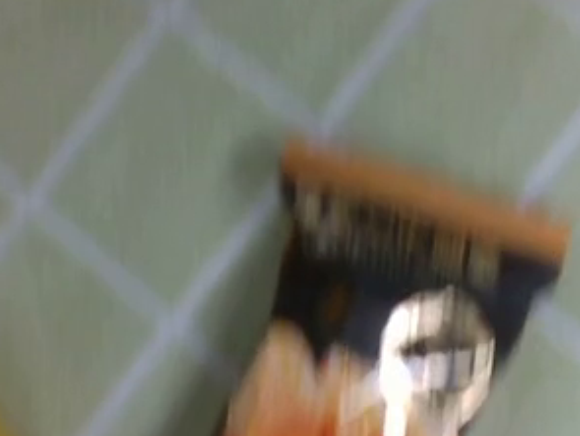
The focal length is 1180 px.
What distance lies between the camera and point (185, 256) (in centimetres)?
24.1

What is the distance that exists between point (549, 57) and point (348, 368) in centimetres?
8.2

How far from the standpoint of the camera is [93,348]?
24.2cm

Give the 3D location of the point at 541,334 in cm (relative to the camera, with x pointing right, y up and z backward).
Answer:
(5.3, -2.5, -25.3)

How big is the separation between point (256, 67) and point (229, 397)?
0.220 feet

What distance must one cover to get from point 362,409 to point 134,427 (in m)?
0.05

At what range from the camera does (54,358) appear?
0.24 meters

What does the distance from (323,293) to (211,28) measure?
0.206 ft

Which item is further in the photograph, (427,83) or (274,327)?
(427,83)

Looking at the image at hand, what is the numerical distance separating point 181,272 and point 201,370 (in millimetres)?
20

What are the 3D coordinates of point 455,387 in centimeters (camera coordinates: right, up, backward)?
(3.0, -3.1, -21.4)

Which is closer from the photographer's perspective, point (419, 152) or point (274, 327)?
point (274, 327)

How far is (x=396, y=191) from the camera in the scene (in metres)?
0.22

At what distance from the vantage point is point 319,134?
239 mm

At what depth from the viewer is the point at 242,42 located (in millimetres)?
243

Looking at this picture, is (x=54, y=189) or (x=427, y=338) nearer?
(x=427, y=338)

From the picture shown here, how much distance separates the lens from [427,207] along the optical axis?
0.22 meters

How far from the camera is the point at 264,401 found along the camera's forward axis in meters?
0.22

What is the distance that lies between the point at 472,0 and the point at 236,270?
73 mm

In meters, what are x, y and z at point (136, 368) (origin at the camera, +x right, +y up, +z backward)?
(-0.031, -0.031, -0.240)

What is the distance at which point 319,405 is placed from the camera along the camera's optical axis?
214mm
